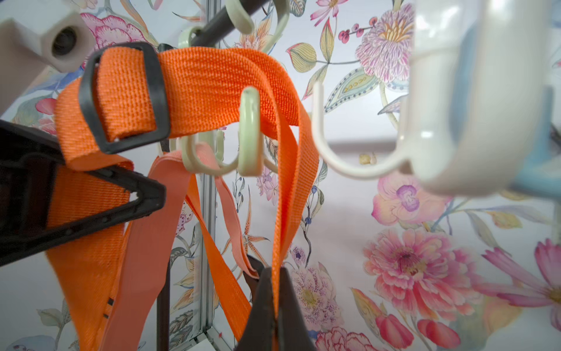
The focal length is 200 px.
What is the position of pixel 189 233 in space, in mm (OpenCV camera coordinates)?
(-241, 172, 558)

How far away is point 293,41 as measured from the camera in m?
0.399

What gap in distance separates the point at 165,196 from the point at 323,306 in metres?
0.335

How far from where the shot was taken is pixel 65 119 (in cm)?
9.0

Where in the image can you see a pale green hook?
(250, 130)

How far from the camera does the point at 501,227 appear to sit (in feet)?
0.659

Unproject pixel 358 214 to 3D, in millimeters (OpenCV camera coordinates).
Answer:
(131, 66, 301)

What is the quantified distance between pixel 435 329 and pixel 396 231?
4.30 inches

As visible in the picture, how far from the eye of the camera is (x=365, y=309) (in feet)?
0.958

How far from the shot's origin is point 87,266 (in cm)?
11.4

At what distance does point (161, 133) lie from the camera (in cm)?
8.6

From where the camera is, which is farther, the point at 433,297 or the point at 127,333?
the point at 433,297

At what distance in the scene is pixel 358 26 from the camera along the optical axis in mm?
309

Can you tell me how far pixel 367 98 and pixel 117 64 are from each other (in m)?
0.306

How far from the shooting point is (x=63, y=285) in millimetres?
112

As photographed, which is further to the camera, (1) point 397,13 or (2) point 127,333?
(1) point 397,13

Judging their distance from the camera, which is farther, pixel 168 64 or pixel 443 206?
pixel 443 206

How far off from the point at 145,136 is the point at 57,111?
48 mm
